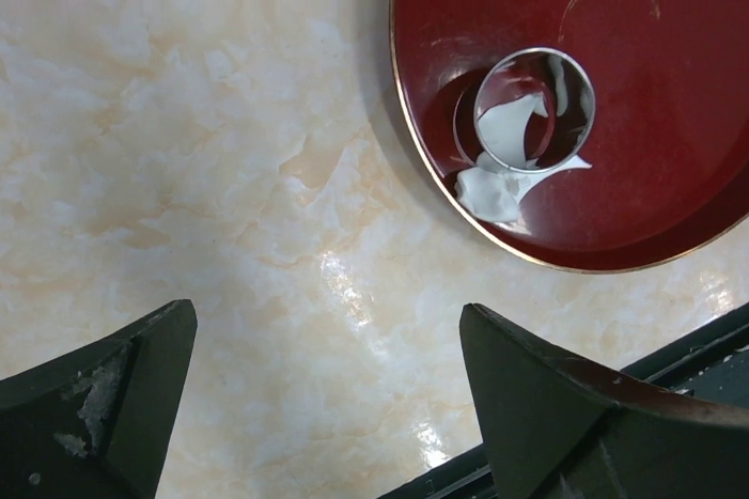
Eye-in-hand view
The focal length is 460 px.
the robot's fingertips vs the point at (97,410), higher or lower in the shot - higher
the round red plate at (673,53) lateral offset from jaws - right by 229mm
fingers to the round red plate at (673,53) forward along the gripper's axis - 213mm
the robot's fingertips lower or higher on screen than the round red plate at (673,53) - lower
